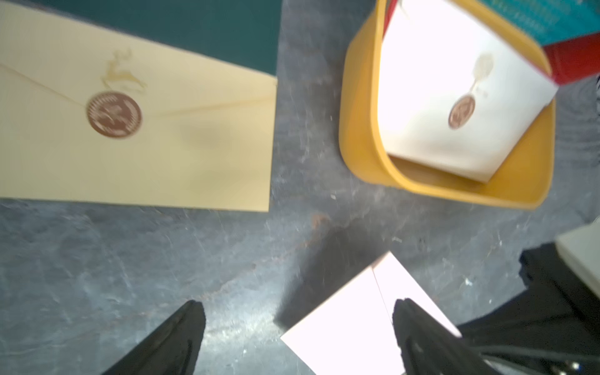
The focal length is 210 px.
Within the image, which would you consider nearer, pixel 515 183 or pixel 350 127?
pixel 350 127

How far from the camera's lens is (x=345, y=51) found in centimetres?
20.9

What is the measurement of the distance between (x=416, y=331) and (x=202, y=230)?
14.4 cm

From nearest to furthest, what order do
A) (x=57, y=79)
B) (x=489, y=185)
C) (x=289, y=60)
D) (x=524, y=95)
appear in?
(x=57, y=79) → (x=289, y=60) → (x=524, y=95) → (x=489, y=185)

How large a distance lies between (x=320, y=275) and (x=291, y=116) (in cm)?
13.9

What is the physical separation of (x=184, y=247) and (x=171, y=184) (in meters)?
0.045

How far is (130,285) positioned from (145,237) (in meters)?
0.032

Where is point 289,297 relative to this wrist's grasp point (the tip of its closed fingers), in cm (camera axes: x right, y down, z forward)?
(-0.7, 4.0, 9.0)

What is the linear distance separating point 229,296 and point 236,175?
0.090m

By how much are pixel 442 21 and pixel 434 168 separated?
13.4 centimetres

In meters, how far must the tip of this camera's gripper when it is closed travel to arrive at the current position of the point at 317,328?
0.093

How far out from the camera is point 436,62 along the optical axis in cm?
17.9

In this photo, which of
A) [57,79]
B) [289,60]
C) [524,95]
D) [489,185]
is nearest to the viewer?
[57,79]

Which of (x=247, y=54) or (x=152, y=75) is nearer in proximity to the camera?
(x=152, y=75)

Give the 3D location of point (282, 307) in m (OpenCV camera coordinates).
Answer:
(-0.013, 0.097, 0.182)

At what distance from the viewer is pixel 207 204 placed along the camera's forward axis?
0.530ft

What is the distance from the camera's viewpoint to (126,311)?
14.3cm

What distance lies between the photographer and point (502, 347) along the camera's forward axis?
0.511ft

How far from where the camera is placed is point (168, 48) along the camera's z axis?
6.03 inches

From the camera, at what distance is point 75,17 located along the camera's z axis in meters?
0.135

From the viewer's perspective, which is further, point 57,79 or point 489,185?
point 489,185

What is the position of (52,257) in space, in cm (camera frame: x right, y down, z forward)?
(-15.2, 4.0, 13.0)

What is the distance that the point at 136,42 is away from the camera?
14.6 cm

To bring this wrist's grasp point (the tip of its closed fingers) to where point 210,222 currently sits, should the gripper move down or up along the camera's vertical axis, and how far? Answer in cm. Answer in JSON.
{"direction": "up", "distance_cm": 2.5}

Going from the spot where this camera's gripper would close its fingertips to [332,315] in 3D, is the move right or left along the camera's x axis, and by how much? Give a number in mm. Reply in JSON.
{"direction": "right", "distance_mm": 28}

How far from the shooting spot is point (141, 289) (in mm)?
146

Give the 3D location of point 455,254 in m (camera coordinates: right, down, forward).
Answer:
(0.197, 0.078, 0.263)
